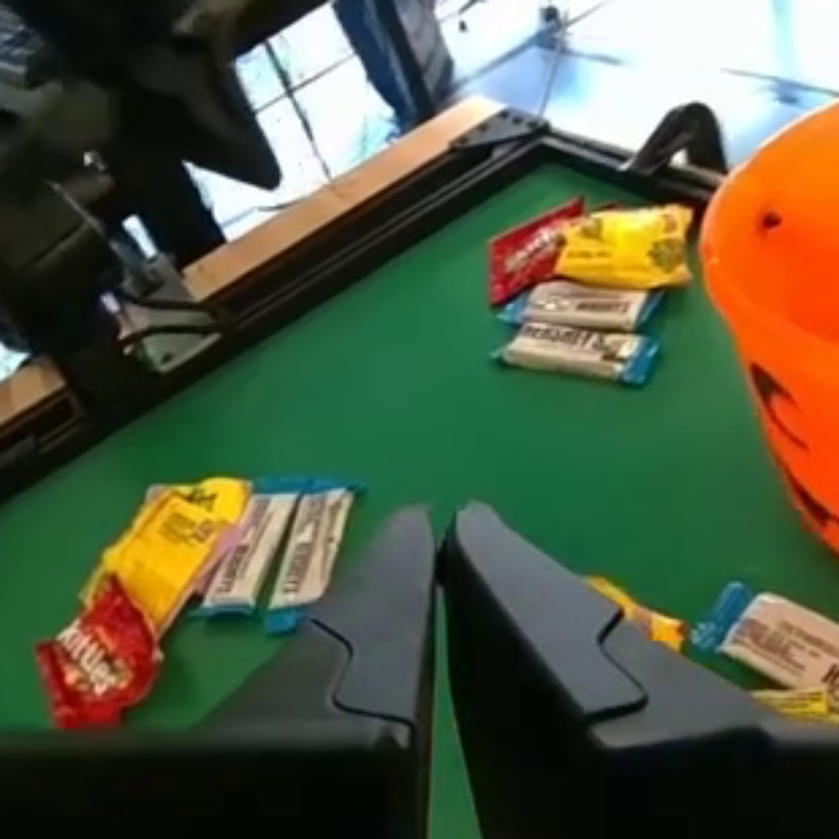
From what you can see, is the red candy packet seen at (101,661) narrow enough to fit between fingers opened to 10 cm?
Yes
Going by the photo, to move the yellow packet seen at (625,245) to where the red candy packet seen at (101,661) is, would you go right or left?
left
Moving the yellow packet seen at (625,245) toward the red candy packet seen at (101,661): up or down, as seen in the picture?
down
